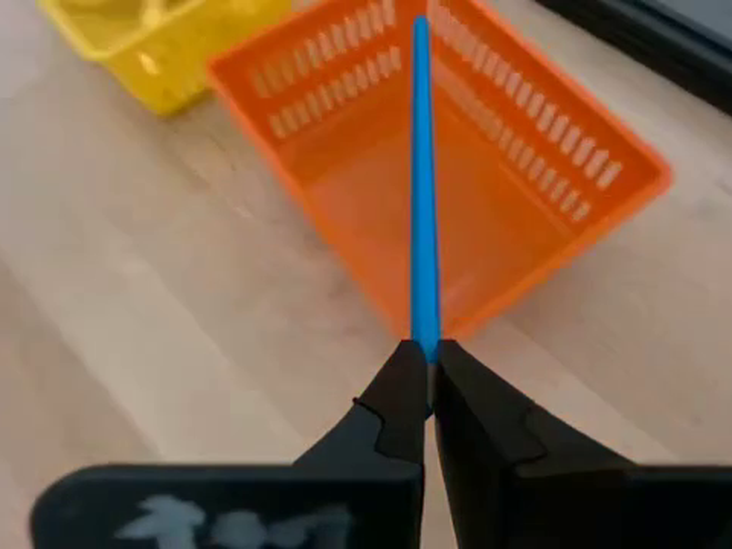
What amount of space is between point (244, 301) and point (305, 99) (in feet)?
0.328

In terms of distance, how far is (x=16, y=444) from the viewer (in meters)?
0.206

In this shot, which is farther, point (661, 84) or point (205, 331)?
point (661, 84)

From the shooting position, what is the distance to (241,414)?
20.4cm

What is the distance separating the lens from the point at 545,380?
0.656 feet

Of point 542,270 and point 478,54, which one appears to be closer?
point 542,270

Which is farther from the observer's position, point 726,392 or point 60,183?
point 60,183

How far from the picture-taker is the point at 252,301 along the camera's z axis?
223 mm

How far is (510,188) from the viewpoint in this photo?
230 mm

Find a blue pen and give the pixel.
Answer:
[423,200]

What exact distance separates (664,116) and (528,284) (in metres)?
0.157

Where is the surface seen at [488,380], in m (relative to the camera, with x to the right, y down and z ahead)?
(0.021, 0.018, 0.081)

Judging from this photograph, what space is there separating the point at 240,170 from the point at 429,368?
0.622 feet

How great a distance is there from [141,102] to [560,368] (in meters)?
0.254

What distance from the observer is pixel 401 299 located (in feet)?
0.708

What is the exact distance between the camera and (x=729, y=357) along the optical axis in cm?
19.8

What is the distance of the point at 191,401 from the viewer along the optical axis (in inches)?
8.17

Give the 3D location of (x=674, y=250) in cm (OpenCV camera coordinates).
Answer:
(14.0, -1.1, 21.7)
